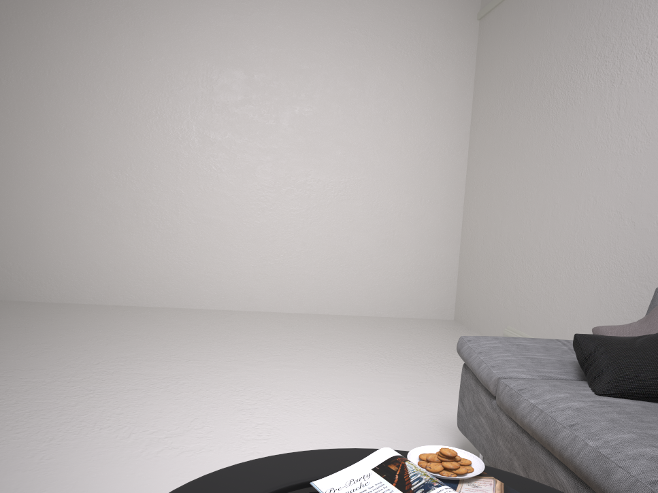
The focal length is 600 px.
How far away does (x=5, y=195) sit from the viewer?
209 inches

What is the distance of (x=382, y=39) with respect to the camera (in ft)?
18.5

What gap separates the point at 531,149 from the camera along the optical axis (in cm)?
448

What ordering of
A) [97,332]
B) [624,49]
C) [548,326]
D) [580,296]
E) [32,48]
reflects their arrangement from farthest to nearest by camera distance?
[32,48] > [97,332] > [548,326] > [580,296] > [624,49]

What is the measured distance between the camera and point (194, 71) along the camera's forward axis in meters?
5.44

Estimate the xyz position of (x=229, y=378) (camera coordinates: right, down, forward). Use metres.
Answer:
(-0.56, 0.75, 3.45)

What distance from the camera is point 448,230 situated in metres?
5.85

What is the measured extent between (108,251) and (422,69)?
3339 millimetres

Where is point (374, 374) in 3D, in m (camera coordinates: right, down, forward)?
(0.28, 0.79, 3.73)

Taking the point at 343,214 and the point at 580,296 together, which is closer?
the point at 580,296

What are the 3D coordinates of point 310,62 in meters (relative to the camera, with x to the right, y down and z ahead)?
(-0.17, -1.70, 5.56)

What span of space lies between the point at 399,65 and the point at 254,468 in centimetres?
499

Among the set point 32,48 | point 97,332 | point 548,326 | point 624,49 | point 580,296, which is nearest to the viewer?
point 624,49

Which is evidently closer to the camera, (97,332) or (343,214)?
(97,332)

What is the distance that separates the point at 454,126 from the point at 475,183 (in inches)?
25.0

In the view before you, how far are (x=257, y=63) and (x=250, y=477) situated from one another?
481cm

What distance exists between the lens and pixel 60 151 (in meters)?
5.34

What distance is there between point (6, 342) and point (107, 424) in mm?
1701

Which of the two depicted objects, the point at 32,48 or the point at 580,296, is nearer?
the point at 580,296

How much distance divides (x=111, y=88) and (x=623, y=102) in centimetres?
413

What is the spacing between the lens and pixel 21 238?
5.35 meters

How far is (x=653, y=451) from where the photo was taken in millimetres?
1462

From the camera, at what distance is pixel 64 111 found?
5.32 m
